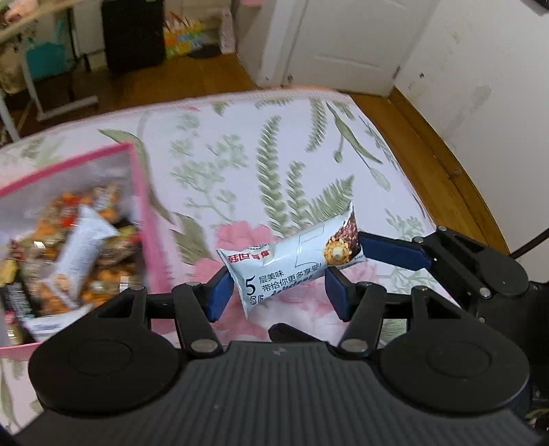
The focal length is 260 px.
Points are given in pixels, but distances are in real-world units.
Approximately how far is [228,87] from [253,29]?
0.384 meters

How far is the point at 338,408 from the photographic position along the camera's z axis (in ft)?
0.129

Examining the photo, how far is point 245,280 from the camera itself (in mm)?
145

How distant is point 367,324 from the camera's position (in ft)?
0.230

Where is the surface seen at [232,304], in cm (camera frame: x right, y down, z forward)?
(-5.3, 10.9, 28.9)

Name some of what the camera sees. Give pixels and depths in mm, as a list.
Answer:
- floral tablecloth [275, 165]: 417 mm
- pale blue snack bar packet [292, 264]: 152 mm
- pink box [137, 192]: 228 mm

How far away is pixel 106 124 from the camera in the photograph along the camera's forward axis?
406 mm

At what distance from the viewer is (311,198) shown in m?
0.398

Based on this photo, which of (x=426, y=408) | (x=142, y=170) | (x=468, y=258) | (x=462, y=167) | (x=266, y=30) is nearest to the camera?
(x=426, y=408)

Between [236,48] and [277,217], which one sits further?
[236,48]

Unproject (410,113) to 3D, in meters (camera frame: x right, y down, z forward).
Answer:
(0.911, -0.672, 1.485)

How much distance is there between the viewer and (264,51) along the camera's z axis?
3.704ft

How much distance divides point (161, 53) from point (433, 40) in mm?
1676

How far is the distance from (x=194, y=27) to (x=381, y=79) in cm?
128.7

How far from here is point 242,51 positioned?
1.373m

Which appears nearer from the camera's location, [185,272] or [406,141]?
[185,272]

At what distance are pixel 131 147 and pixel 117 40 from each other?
52.06 inches

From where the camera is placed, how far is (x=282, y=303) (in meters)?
0.305
